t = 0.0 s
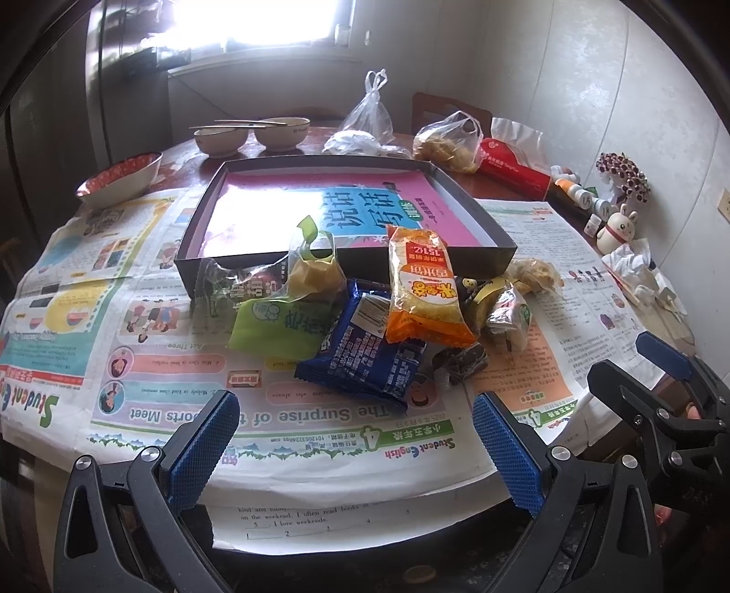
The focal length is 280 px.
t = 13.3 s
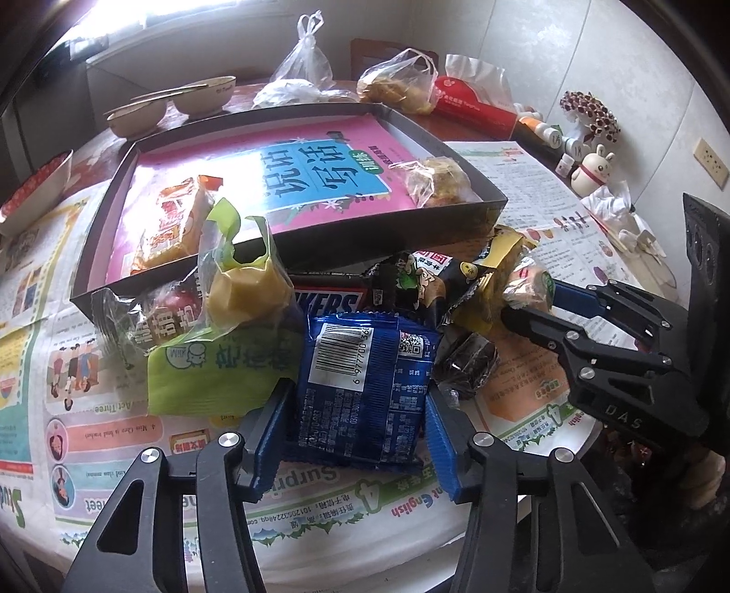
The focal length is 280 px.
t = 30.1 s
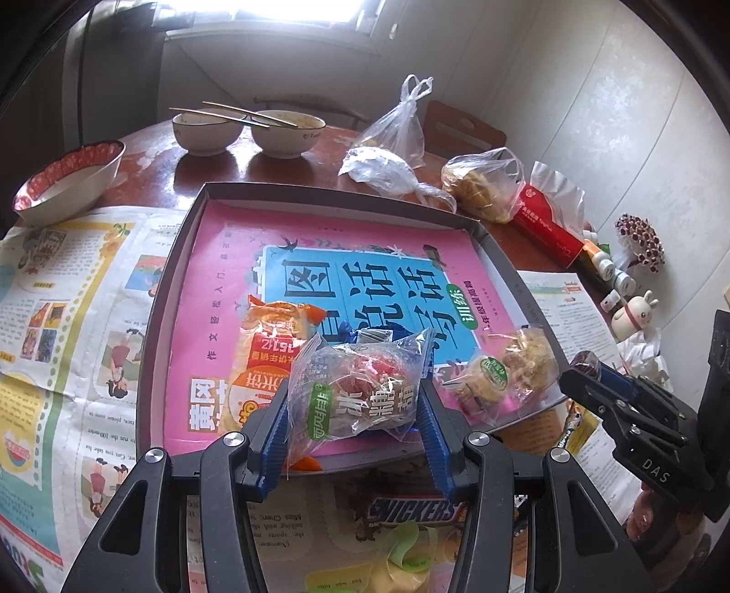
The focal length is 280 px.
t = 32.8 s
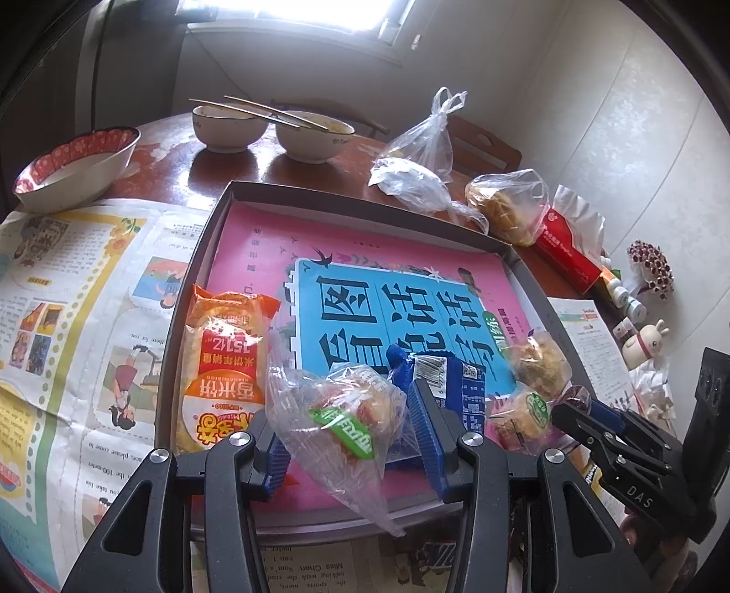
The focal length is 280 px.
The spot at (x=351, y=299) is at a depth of 19.2 cm.
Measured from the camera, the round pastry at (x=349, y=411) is 9.3 cm away.
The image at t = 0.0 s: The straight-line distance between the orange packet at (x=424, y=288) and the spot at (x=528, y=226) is 34.9 cm.
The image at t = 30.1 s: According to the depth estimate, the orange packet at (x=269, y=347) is 13.8 cm from the camera.
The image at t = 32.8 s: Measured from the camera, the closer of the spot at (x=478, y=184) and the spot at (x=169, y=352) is the spot at (x=169, y=352).
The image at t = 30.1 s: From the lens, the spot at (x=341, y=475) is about 13.8 cm away.
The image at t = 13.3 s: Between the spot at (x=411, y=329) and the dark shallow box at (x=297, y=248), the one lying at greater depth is the dark shallow box at (x=297, y=248).
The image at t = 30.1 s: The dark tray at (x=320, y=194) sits 24.7 cm from the camera.
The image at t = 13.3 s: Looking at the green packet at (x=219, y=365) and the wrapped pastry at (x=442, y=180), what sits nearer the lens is the green packet.
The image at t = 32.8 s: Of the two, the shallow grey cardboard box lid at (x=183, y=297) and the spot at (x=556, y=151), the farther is the spot at (x=556, y=151).
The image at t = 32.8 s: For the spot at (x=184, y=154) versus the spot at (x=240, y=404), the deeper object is the spot at (x=184, y=154).
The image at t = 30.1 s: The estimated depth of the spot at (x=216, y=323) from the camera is 16.2 cm.
